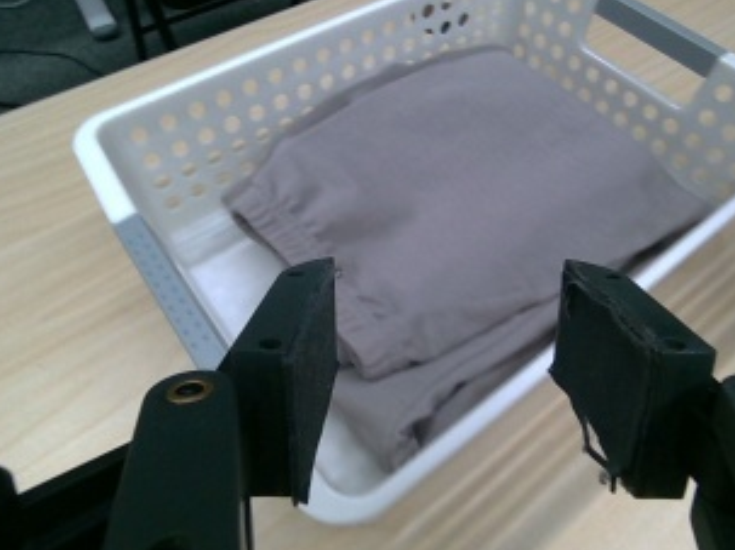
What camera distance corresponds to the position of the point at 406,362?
0.234 meters

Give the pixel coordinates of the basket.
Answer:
[183,306]

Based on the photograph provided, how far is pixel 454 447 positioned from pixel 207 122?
20.4 cm

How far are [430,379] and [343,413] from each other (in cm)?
4.0

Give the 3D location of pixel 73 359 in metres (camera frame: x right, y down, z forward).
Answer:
(-0.145, 0.042, 0.271)

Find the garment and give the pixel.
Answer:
[474,216]

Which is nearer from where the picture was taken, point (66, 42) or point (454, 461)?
point (454, 461)

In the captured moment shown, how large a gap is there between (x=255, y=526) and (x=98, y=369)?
113 mm

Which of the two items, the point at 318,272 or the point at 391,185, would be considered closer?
the point at 318,272

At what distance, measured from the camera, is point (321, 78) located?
299mm

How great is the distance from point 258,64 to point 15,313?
18.1 cm

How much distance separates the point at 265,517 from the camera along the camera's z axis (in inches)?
8.91

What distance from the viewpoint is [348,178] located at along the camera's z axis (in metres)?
0.279

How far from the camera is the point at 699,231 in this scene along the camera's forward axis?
0.642 feet

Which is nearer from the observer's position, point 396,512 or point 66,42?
point 396,512

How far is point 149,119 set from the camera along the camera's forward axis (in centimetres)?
25.5

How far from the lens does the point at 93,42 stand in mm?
1470

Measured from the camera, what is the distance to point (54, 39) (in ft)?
4.856

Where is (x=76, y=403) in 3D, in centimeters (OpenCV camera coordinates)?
(-13.7, 6.1, 25.8)
